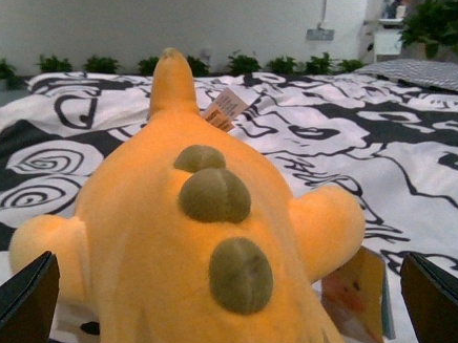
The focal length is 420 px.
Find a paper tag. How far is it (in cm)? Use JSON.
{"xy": [224, 109], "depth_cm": 29.5}
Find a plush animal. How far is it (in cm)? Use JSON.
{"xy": [213, 234], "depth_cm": 11.8}
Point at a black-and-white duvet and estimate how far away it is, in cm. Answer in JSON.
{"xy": [444, 159], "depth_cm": 58.4}
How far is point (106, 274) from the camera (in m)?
0.16
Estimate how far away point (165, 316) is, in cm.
11.8
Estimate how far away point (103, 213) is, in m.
0.18
